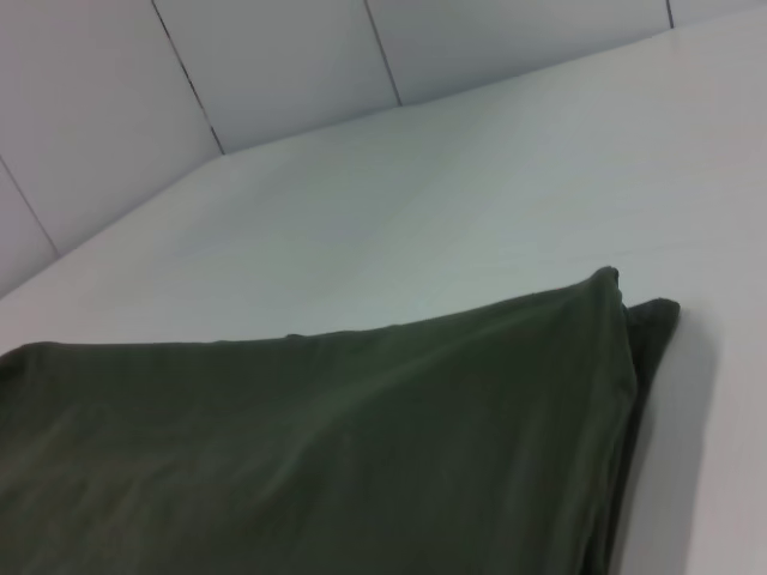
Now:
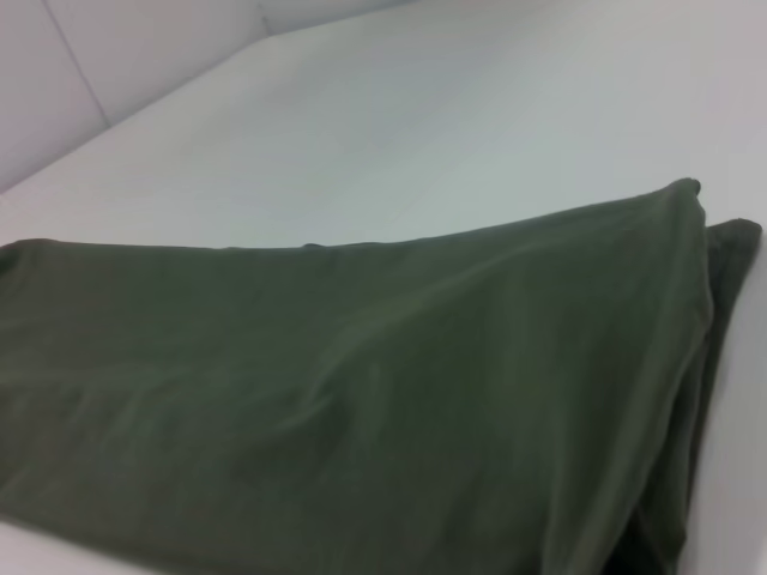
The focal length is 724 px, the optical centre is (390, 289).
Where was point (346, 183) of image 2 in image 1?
[295, 321]
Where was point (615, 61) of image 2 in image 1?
[554, 181]
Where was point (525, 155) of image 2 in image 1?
[472, 286]
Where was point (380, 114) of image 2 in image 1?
[329, 240]
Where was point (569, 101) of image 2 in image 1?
[513, 225]
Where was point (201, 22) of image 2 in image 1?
[151, 146]
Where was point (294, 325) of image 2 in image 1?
[238, 500]
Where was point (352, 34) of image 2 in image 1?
[301, 151]
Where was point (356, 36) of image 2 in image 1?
[305, 153]
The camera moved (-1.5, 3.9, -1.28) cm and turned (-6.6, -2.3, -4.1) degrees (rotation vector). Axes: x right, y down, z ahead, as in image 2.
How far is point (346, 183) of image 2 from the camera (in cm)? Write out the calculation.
Match in image 1: (295, 321)
Lens distortion: small
With the camera's turn undone = (295, 321) rotated by (6.6, 2.3, 4.1) degrees = (325, 232)
Parallax in y = 232 - 183 = 49 px
Pixels from centre = 232 - 289 = -57 px
Depth = (focal length · move down - pixels from centre · move ahead) / parallax = (724 · 3.9 - (-57) · (-1.28)) / 49 = (2823.6 - 72.96) / 49 = 2750.64 / 49 = 56.1 cm
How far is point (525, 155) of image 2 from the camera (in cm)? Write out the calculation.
Match in image 1: (472, 286)
Lens distortion: small
With the camera's turn undone = (472, 286) rotated by (6.6, 2.3, 4.1) degrees = (505, 209)
Parallax in y = 209 - 155 = 54 px
Pixels from centre = 209 - 289 = -80 px
Depth = (focal length · move down - pixels from centre · move ahead) / parallax = (724 · 3.9 - (-80) · (-1.28)) / 54 = (2823.6 - 102.4) / 54 = 2721.2 / 54 = 50.4 cm
